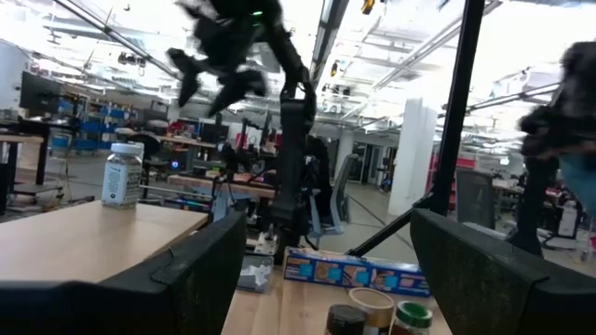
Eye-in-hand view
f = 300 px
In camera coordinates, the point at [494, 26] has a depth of 3.27m.
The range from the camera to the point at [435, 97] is 4.45m.
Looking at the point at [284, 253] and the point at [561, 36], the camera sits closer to the point at [284, 253].
